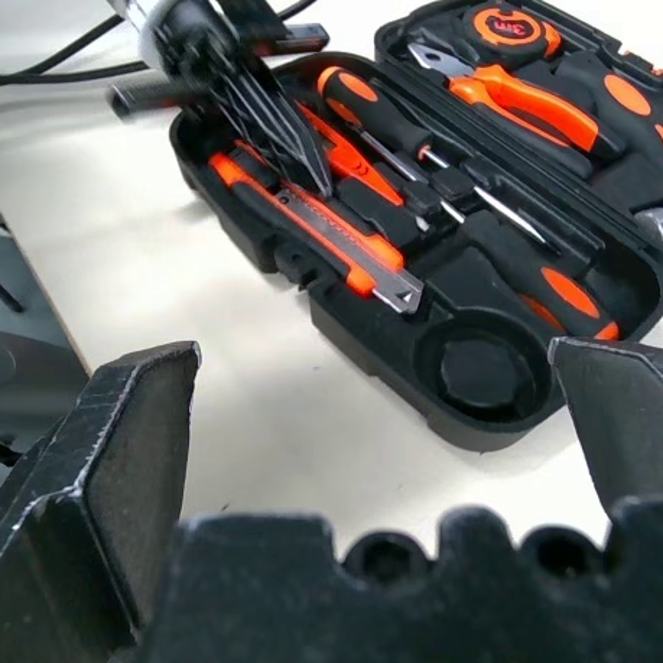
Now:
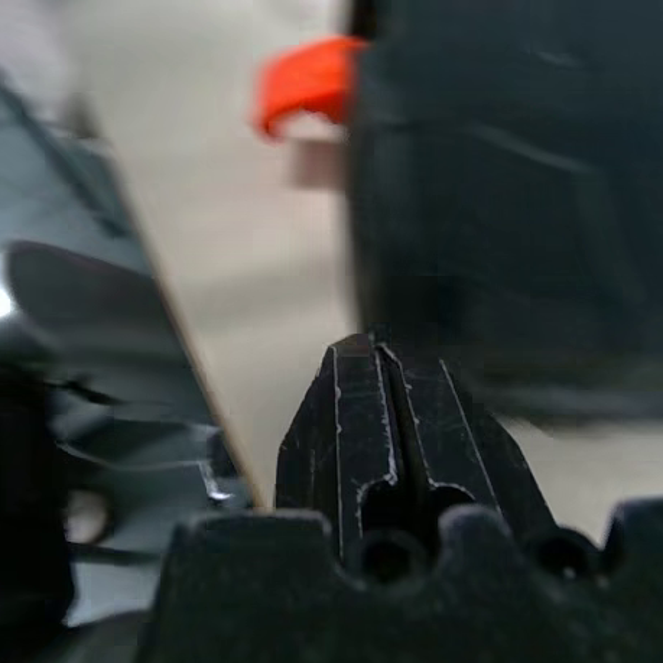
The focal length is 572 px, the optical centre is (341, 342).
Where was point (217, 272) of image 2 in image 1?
[111, 329]
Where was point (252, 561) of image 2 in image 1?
on the gripper
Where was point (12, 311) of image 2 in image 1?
out of view
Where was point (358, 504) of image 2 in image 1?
moved
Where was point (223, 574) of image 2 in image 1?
on the gripper
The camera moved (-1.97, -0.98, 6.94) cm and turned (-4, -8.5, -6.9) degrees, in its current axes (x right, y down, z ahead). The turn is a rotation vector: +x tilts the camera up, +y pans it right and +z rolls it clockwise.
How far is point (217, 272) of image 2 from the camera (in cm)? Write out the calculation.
Match in image 1: (111, 329)
Lens distortion: small
Corrected for the turn = (111, 329) rotated by (4, 8.5, 6.9) degrees = (209, 269)
Disparity in x = 209 − 217 = -8 px, too small to triangulate
Estimated depth ≈ 19.5 cm
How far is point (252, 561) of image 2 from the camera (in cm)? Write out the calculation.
Match in image 1: it moves with the camera, so can't triangulate
Estimated depth ≈ 5.8 cm
